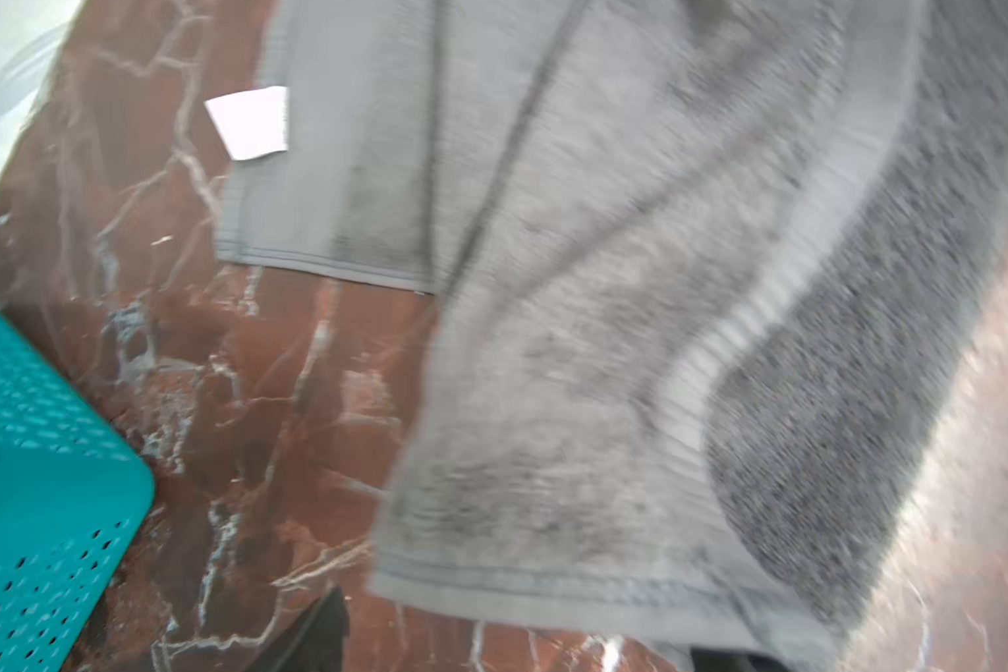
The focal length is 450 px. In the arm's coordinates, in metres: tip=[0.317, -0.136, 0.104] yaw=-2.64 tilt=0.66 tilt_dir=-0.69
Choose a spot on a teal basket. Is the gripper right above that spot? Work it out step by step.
Teal basket: at (20, 492)
Going straight down, the gripper lands at: (576, 530)
Gap right in the picture ≈ -0.207 m
Gap up in the picture ≈ 0.018 m
Picture right, in the arm's axes = (cos(yaw), sin(yaw)) = (cos(-2.64), sin(-2.64)) = (-0.877, -0.481)
Picture up, in the arm's axes = (-sin(yaw), cos(yaw)) = (0.481, -0.877)
Move = gap right × picture right + gap up × picture up = -0.207 × (-0.877, -0.481) + 0.018 × (0.481, -0.877) = (0.190, 0.084) m
New position = tip + move = (0.317, -0.136) + (0.190, 0.084) = (0.507, -0.052) m
Distance to move = √(0.190² + 0.084²) = 0.208 m
Lined up (within 0.02 m)? 0.208 ≥ 0.02, so no
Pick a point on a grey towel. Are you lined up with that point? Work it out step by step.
Grey towel: at (754, 149)
Going straight down, the gripper lands at: (576, 530)
Gap right in the picture ≈ 0.068 m
Gap up in the picture ≈ 0.127 m
Picture right, in the arm's axes = (cos(yaw), sin(yaw)) = (cos(-2.64), sin(-2.64)) = (-0.877, -0.481)
Picture up, in the arm's axes = (-sin(yaw), cos(yaw)) = (0.481, -0.877)
Move = gap right × picture right + gap up × picture up = 0.068 × (-0.877, -0.481) + 0.127 × (0.481, -0.877) = (0.001, -0.144) m
New position = tip + move = (0.317, -0.136) + (0.001, -0.144) = (0.318, -0.280) m
Distance to move = √(0.001² + (-0.144)²) = 0.144 m
Lined up (within 0.02 m)? 0.144 ≥ 0.02, so no
